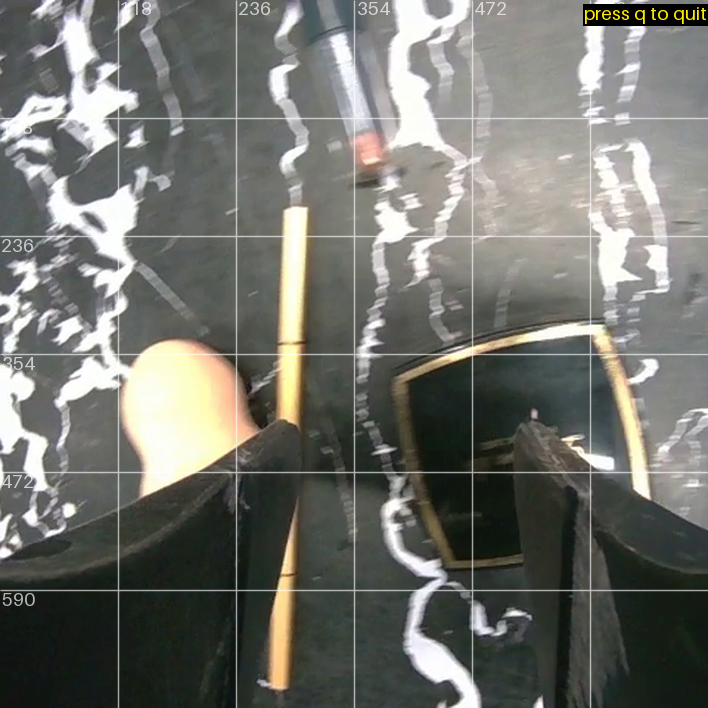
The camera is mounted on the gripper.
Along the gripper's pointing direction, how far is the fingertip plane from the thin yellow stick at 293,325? 0.049 m
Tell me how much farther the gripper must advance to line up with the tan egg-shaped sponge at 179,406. 0.021 m
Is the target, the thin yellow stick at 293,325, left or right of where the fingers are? left
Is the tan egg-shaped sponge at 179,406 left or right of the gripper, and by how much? 0.062 m left
